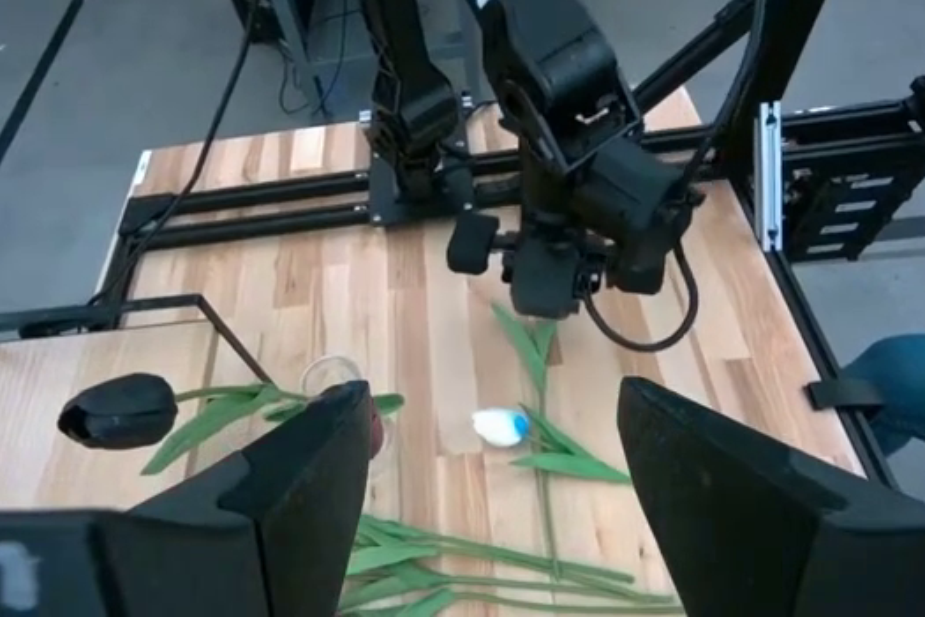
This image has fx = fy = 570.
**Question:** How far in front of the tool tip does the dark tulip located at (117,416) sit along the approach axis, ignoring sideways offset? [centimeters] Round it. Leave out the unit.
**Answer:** 12

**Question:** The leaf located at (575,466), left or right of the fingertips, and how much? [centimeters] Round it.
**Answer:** right: 10

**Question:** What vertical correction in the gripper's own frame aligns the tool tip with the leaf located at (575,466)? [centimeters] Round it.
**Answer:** down: 25

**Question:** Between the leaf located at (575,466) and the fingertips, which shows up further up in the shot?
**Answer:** the fingertips

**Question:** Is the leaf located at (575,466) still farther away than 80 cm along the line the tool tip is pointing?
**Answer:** no

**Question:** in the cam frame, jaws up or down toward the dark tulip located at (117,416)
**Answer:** down

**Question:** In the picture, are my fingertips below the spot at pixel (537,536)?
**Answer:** no

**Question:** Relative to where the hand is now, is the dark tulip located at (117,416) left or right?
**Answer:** left

